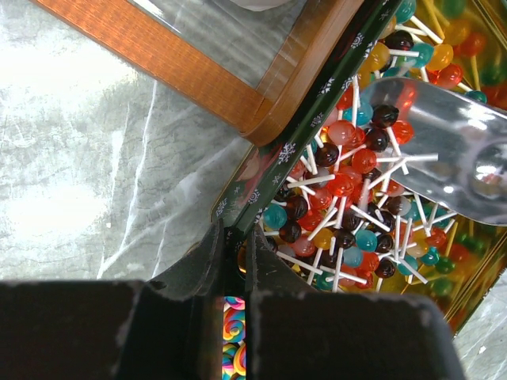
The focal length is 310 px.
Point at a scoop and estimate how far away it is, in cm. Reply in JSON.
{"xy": [455, 127], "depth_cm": 16.9}
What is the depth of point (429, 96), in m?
0.170
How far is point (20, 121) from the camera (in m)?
0.142
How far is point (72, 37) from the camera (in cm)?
13.9
